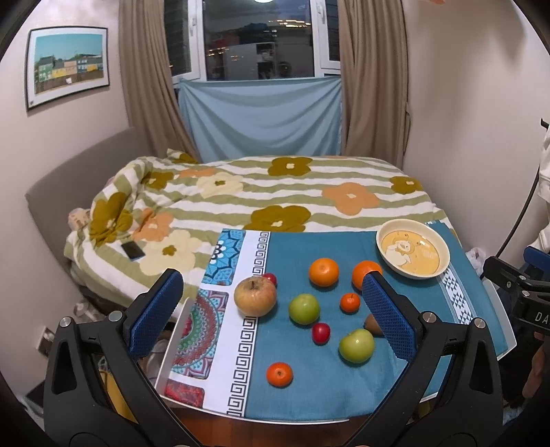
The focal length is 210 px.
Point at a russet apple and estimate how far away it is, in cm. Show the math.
Pixel: (254, 295)
Opposite edges: (233, 296), (276, 296)
Apparent size = 276 − 233 = 43 px
True size ≈ 7.0 cm
Depth = focal length × true size ÷ apparent size = 210 × 7.0 ÷ 43 = 34.2 cm
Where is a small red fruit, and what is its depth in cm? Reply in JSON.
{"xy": [321, 329], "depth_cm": 28.9}
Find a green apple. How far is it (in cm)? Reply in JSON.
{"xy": [304, 309], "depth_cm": 30.9}
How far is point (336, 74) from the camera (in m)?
1.363
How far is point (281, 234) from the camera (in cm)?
53.6
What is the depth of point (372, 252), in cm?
45.4
